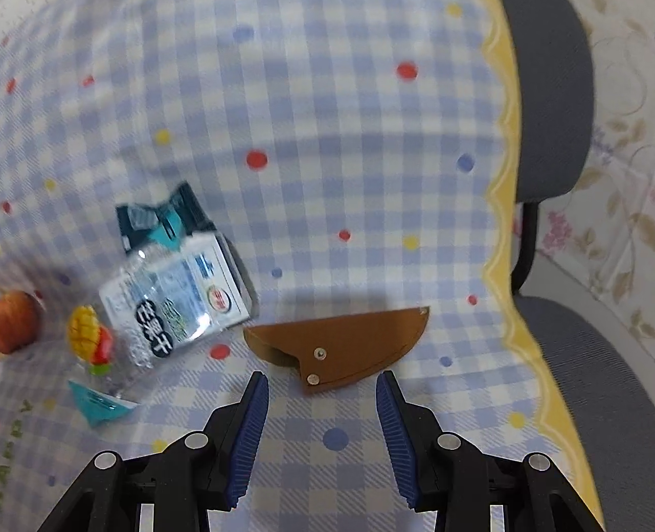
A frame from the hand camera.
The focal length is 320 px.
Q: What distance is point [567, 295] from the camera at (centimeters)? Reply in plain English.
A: Depth: 37.3 cm.
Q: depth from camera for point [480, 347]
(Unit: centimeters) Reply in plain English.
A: 22.1 cm.
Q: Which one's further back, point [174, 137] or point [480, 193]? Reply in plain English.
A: The more distant is point [480, 193].
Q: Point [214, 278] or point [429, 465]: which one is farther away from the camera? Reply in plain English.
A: That would be point [214, 278].
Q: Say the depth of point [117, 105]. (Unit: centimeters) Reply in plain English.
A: I'd estimate 18.2 cm.
